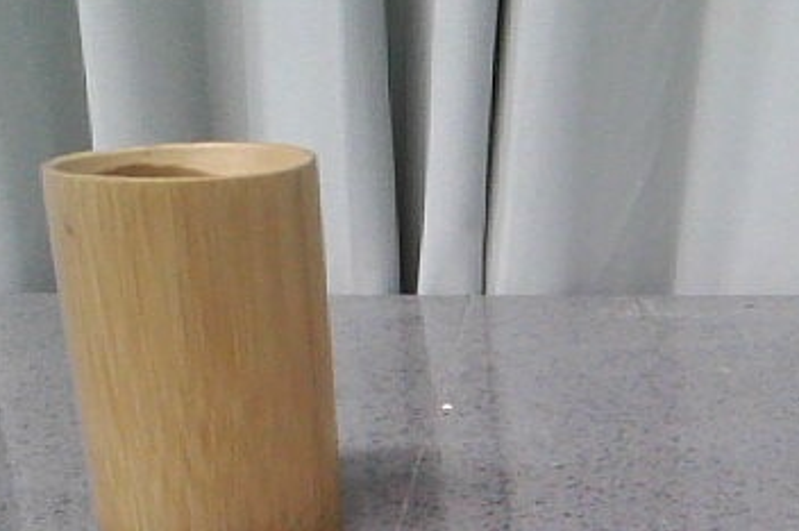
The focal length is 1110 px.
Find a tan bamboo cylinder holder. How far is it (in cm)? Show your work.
Pixel: (187, 243)
Endpoints: (76, 379), (330, 357)
Span in the image = √((330 − 76)² + (379 − 357)²) = 255 px
Physical span ≈ 7.4 cm
Distance = focal length × physical span ÷ span in the image = 1110 × 7.4 ÷ 255 = 32.2 cm
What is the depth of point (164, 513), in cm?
33.3
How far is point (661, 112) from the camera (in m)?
0.680
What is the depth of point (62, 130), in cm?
71.1
